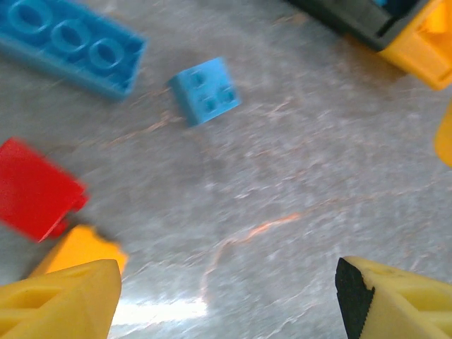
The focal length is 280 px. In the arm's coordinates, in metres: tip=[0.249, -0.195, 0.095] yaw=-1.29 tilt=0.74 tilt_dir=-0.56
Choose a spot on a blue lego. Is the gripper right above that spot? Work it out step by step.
Blue lego: at (57, 37)
Spot straight below the gripper: (146, 231)
Error right in the image ~ -0.046 m
Error up in the image ~ 0.098 m
Image right, in the arm's axes = (cos(yaw), sin(yaw)) = (cos(-1.29), sin(-1.29)) = (0.277, -0.961)
Image up, in the arm's axes = (-sin(yaw), cos(yaw)) = (0.961, 0.277)
Move = error right * image right + error up * image up = -0.046 * (0.277, -0.961) + 0.098 * (0.961, 0.277) = (0.081, 0.071) m
New position = tip + move = (0.249, -0.195) + (0.081, 0.071) = (0.330, -0.124) m
Length of the move = sqrt(0.081**2 + 0.071**2) = 0.108 m
Lined up (within 0.02 m)? 0.108 >= 0.02, so no
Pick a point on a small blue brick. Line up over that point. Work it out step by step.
Small blue brick: at (206, 94)
Spot straight below the gripper: (146, 231)
Error right in the image ~ 0.031 m
Error up in the image ~ 0.081 m
Image right, in the arm's axes = (cos(yaw), sin(yaw)) = (cos(-1.29), sin(-1.29)) = (0.277, -0.961)
Image up, in the arm's axes = (-sin(yaw), cos(yaw)) = (0.961, 0.277)
Move = error right * image right + error up * image up = 0.031 * (0.277, -0.961) + 0.081 * (0.961, 0.277) = (0.086, -0.007) m
New position = tip + move = (0.249, -0.195) + (0.086, -0.007) = (0.335, -0.202) m
Length of the move = sqrt(0.086**2 + (-0.007)**2) = 0.086 m
Lined up before moving (within 0.02 m)? 0.086 >= 0.02, so no
